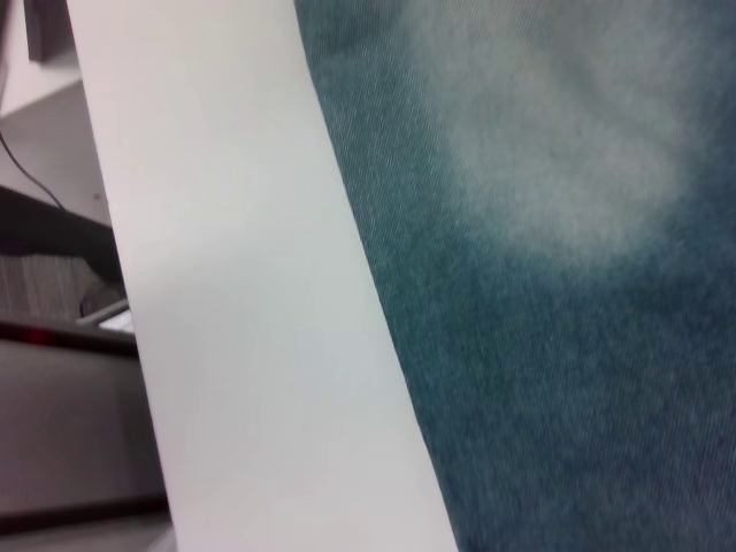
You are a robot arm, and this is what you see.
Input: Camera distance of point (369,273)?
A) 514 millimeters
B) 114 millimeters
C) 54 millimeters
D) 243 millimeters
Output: D
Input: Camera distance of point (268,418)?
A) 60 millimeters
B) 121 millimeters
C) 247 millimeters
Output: C
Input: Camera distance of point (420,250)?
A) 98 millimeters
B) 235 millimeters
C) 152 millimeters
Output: B
